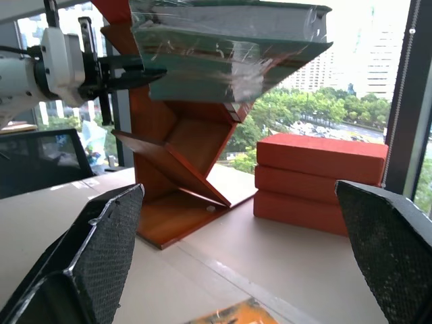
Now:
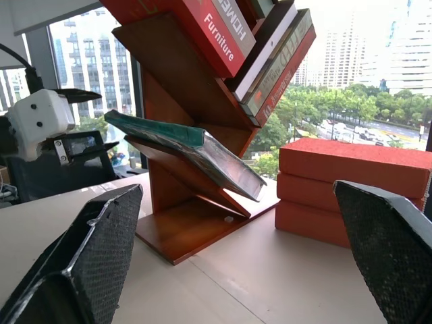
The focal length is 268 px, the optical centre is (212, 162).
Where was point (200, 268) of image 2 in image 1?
[187, 252]
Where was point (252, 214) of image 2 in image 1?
[232, 204]
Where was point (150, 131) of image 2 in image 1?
moved
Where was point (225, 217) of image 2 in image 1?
[207, 206]
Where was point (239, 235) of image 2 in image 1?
[221, 223]
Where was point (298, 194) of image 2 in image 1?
[275, 184]
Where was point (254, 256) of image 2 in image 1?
[236, 240]
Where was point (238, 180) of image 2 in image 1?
moved
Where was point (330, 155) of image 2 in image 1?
[302, 147]
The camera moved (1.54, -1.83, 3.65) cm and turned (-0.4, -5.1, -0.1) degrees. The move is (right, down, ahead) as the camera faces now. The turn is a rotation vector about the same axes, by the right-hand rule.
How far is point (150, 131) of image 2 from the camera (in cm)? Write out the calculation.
Same point in image 1: it moved, so can't triangulate
Depth by eye ≈ 35.4 cm
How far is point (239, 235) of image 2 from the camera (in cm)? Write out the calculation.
Same point in image 1: (221, 223)
Lens distortion: small
Without the rotation = (221, 223) rotated by (0.4, 5.1, 0.1) degrees = (245, 221)
Disparity in y = 221 - 235 = -14 px
Pixels from centre = 221 - 162 = 59 px
Depth = (focal length * move down - pixels from centre * move ahead) / disparity = (268 * (-1.83) - 59 * 3.65) / (-14) = (-490.44 - 215.35) / (-14) = -705.79 / (-14) = 50.4 cm
